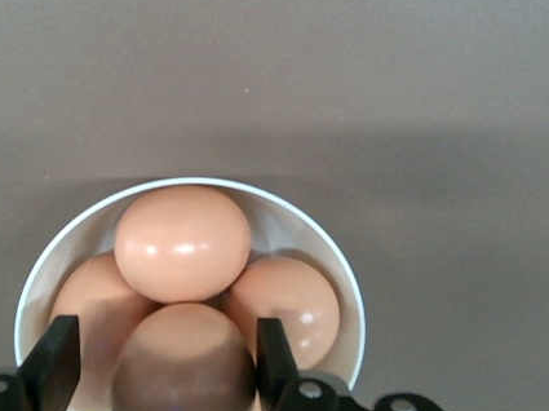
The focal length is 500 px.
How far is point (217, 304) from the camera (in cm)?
17.4
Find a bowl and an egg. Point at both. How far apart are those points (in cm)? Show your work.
Bowl: pixel (283, 229), depth ≈ 18.0 cm
Egg: pixel (182, 235), depth ≈ 15.6 cm
Gap in the image plane ≈ 3.5 cm
Depth gap = 18.0 - 15.6 = 2.4 cm
Straight-line distance = sqrt(gap in the image plane^2 + depth gap^2) = sqrt(3.5^2 + 2.4^2) = 4.2 cm
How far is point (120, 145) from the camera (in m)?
0.199
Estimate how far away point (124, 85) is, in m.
0.194
